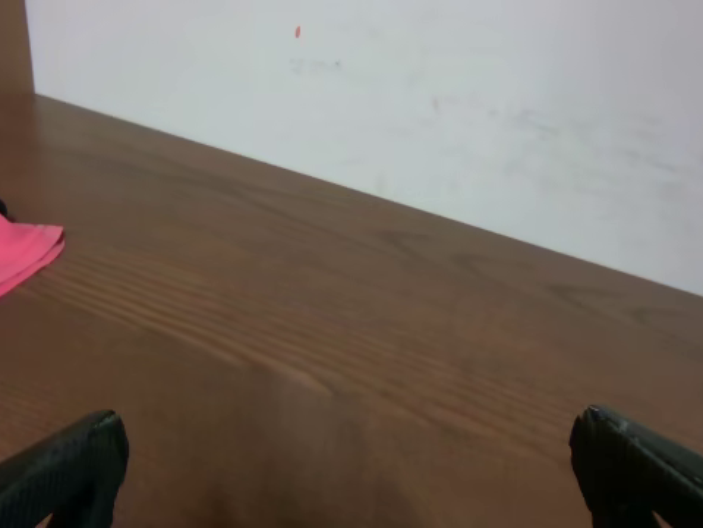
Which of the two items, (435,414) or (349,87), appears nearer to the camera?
(435,414)

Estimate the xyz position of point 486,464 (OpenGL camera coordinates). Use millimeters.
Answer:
(87, -129, -306)

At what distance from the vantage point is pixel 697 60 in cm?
48.6

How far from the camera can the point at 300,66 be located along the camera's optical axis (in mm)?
568

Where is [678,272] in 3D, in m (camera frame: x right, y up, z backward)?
(0.412, -0.010, -0.595)

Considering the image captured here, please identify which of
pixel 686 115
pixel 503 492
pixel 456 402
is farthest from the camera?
pixel 686 115

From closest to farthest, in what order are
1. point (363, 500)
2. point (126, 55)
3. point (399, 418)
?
point (363, 500)
point (399, 418)
point (126, 55)

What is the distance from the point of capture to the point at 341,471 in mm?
277

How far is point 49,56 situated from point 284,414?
0.609 m

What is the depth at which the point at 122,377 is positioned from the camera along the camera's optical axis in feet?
0.972

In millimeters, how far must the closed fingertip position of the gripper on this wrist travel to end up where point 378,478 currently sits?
206

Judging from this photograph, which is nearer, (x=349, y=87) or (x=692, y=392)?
(x=692, y=392)

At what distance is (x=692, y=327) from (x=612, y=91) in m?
0.276

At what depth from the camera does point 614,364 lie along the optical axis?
0.434 m

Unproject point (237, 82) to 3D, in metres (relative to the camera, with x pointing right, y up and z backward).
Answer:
(-0.142, 0.226, -0.592)

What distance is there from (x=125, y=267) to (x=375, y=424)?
0.237 meters

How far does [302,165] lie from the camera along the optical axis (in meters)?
0.626

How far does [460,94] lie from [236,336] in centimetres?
38.0

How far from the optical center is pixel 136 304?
1.160ft

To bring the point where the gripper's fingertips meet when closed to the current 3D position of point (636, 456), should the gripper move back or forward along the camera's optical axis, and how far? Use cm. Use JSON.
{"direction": "back", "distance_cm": 2.0}

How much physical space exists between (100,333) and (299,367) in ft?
0.452

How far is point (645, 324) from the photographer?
0.508m

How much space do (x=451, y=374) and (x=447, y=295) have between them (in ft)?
0.365

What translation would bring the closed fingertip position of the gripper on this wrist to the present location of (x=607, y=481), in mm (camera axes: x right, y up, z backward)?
(46, -5, 12)

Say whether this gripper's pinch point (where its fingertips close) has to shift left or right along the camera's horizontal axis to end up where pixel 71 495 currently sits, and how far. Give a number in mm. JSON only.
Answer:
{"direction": "left", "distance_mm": 45}

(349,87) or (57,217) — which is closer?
(57,217)

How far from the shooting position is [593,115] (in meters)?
0.529
